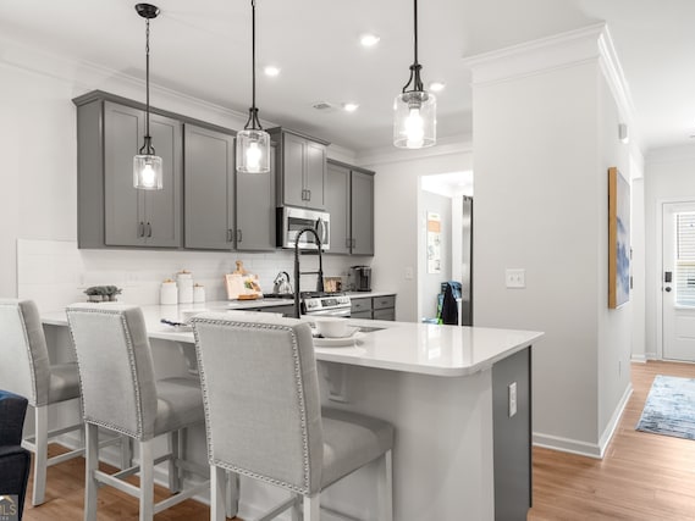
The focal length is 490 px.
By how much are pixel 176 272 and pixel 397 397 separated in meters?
2.81

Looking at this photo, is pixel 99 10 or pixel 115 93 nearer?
pixel 99 10

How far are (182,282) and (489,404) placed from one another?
298 cm

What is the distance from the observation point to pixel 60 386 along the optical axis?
250 centimetres

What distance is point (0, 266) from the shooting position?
120 inches

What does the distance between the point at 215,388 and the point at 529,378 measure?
4.73 feet

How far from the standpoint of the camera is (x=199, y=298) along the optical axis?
4.16 meters

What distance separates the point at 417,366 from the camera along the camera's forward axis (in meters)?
1.51

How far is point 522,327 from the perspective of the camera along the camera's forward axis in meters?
3.42

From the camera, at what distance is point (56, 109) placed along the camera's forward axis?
336 cm

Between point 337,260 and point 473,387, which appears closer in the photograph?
point 473,387

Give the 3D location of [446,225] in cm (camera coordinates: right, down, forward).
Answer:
(149, -53, 750)

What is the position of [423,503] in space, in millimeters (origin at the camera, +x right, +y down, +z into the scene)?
(277, 894, 1827)

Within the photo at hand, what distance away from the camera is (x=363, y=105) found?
4.52 metres

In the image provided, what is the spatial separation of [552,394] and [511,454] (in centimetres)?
143

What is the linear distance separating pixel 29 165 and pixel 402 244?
13.1 feet

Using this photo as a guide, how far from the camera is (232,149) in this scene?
14.1ft

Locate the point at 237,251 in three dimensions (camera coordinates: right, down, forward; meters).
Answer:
(-1.00, -0.08, 4.46)

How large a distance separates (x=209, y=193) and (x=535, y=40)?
8.68 ft

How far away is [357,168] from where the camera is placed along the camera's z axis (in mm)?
5941

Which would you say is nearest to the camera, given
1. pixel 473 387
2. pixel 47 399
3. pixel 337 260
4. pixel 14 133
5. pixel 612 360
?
pixel 473 387

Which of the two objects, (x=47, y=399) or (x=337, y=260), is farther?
(x=337, y=260)

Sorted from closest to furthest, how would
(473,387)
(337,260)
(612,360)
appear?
(473,387) → (612,360) → (337,260)
